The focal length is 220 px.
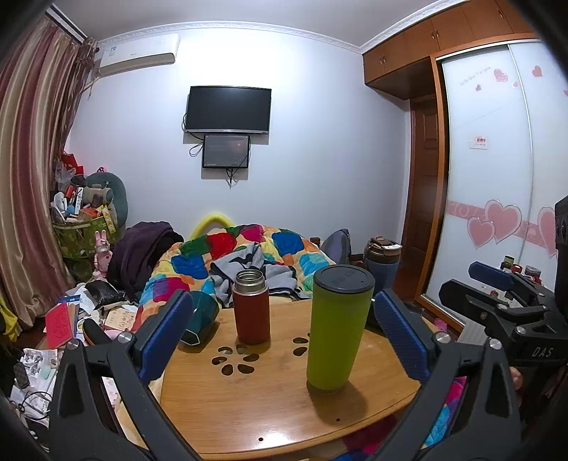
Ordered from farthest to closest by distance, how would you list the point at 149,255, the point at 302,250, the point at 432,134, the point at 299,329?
the point at 432,134 > the point at 302,250 > the point at 149,255 > the point at 299,329

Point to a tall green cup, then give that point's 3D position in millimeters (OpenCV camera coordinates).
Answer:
(336, 330), at (52, 102, 201)

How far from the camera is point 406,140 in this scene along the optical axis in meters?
2.249

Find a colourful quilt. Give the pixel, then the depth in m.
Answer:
(286,243), 1.113 m

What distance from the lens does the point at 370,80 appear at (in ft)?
6.057

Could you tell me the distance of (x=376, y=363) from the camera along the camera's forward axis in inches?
11.27

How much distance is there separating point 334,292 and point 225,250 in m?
0.813

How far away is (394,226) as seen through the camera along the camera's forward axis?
2504 millimetres

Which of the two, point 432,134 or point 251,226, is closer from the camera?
point 251,226

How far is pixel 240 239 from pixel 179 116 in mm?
1408

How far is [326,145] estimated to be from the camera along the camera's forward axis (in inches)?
79.49

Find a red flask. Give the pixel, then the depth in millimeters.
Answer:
(250, 307), 323 millimeters

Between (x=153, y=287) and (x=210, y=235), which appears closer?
(x=153, y=287)

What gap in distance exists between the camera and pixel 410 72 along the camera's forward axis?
55.22 inches

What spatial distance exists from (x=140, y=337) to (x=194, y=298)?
0.327 metres

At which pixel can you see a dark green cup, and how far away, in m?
(201, 316), 0.336 m

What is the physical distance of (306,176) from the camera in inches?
80.79

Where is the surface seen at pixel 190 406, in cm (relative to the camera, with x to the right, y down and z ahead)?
(-12.6, 23.6, 19.8)

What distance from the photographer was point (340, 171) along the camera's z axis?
2.131m

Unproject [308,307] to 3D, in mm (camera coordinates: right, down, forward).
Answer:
(53, 176, 470)

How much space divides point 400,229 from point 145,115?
310.4cm

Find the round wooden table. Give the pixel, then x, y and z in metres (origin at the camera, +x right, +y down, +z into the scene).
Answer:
(270, 401), at (-0.019, 0.231, 0.225)
